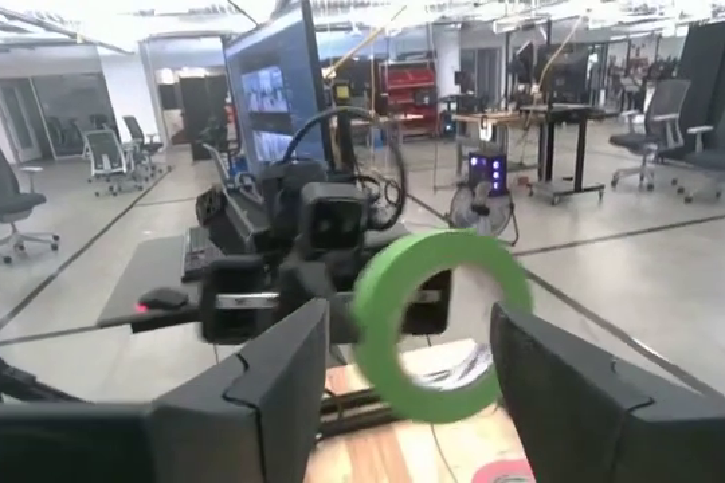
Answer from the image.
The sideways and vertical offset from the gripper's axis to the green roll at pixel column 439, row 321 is 1.8 inches right and 5.1 inches down.
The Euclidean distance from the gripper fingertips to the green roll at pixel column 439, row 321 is 10.2 inches.
